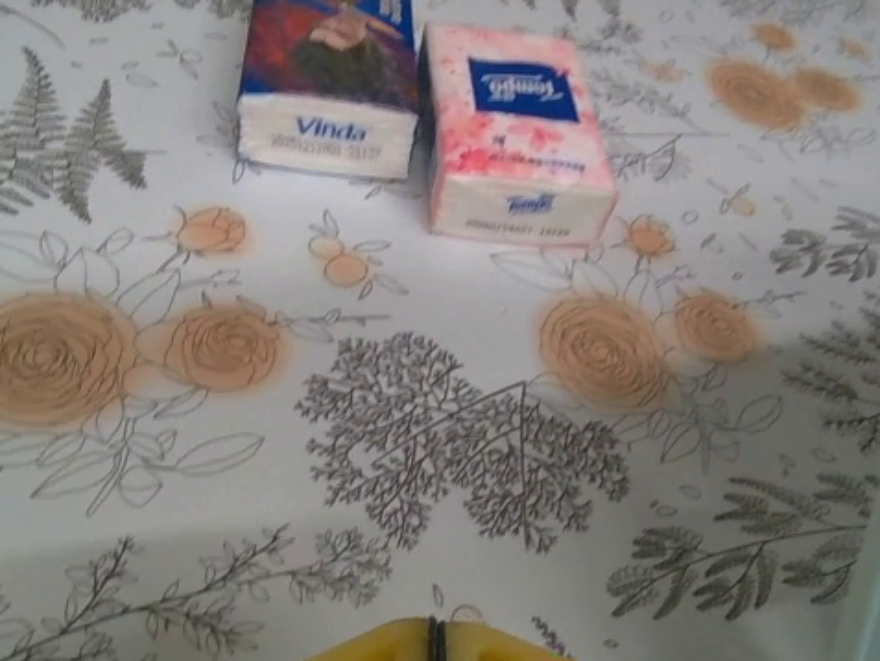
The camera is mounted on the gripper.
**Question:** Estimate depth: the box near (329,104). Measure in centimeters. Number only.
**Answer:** 20.2

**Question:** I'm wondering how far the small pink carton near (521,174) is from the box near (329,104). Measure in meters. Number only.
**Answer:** 0.057

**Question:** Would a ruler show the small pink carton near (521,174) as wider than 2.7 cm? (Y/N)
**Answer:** Y

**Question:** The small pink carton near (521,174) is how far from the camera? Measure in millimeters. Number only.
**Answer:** 200

